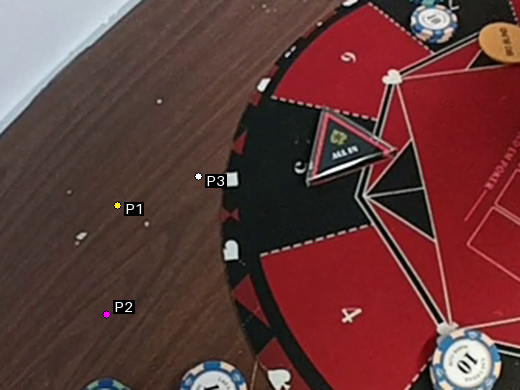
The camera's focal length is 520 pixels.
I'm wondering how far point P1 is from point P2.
90 mm
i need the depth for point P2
349 mm
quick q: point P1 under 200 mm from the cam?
no
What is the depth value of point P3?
396 mm
